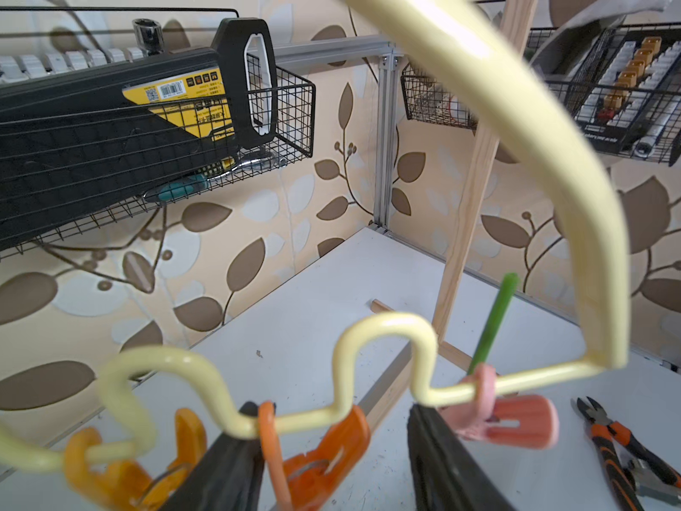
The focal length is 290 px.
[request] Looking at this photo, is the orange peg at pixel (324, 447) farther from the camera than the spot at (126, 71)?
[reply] no
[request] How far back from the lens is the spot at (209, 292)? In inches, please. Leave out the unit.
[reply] 21.4
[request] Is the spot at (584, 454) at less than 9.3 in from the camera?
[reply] no
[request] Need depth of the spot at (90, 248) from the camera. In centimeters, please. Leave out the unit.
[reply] 38.4
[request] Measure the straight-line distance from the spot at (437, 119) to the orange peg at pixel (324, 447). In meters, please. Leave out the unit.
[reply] 0.528
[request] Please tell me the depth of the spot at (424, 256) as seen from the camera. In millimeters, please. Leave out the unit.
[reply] 709
